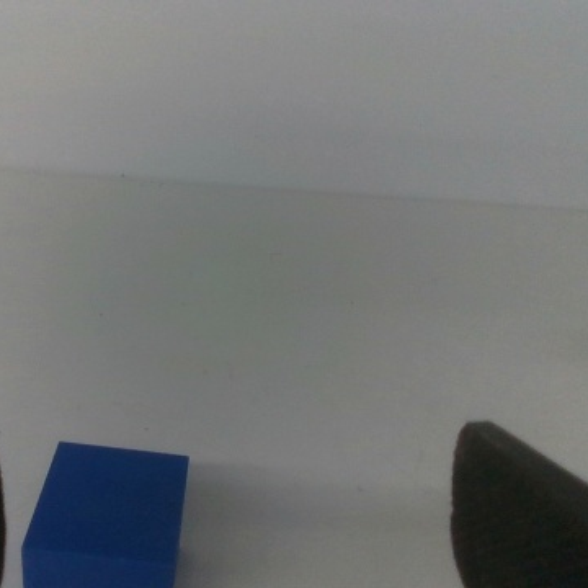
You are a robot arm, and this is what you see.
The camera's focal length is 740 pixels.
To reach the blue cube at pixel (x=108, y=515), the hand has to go left.
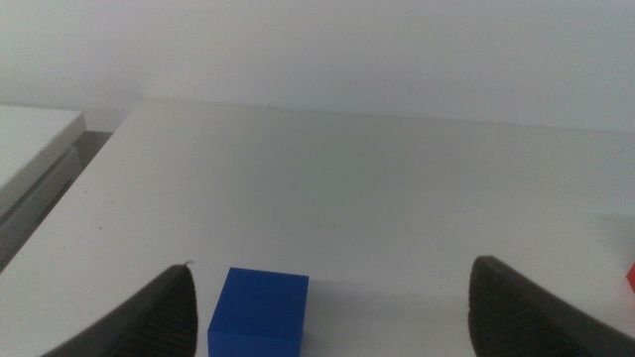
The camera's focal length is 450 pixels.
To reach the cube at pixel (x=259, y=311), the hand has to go left.
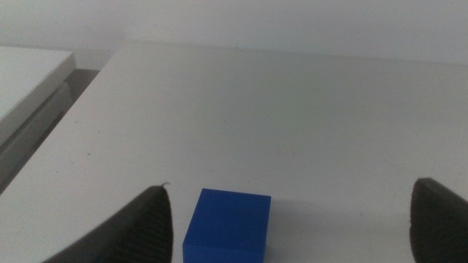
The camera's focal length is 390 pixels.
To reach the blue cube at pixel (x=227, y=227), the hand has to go left.
